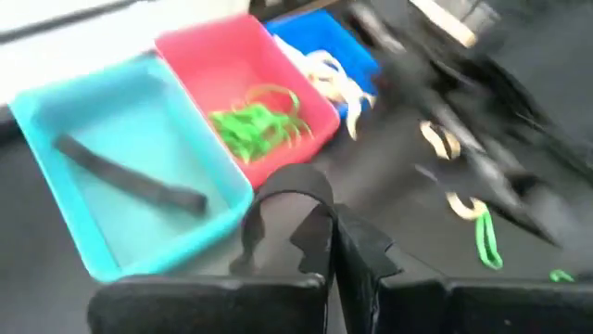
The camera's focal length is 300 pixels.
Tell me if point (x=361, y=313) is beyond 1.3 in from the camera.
Yes.
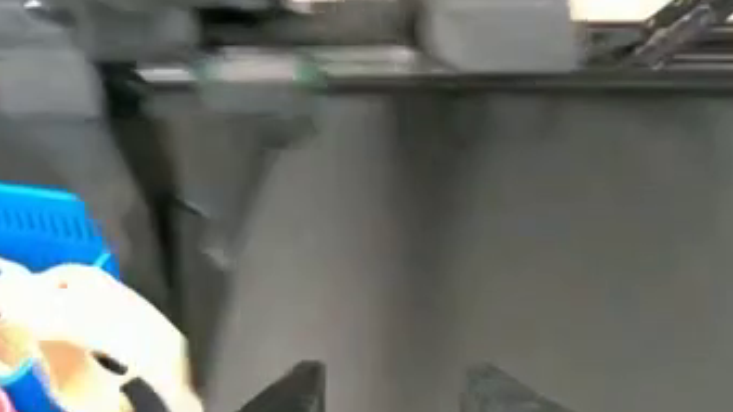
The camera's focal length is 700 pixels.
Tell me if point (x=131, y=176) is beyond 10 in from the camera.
No.
